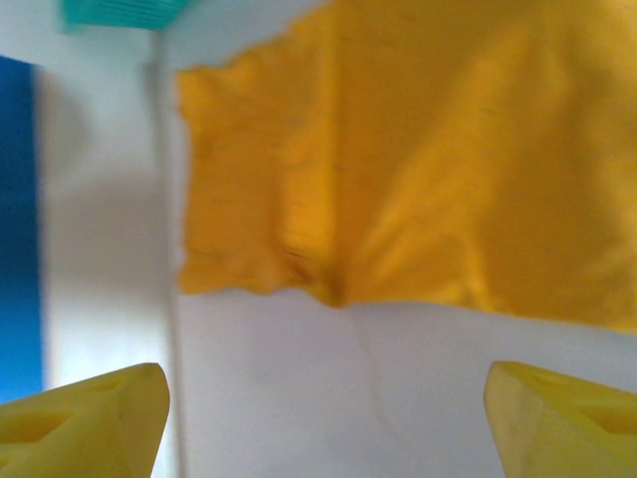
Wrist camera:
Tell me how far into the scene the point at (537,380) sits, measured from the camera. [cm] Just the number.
7.9
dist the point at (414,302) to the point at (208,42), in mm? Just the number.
352
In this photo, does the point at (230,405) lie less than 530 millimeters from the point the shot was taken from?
yep
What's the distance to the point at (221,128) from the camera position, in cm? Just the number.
37.5
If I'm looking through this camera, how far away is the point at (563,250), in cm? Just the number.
18.4
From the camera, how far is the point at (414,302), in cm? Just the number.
25.0
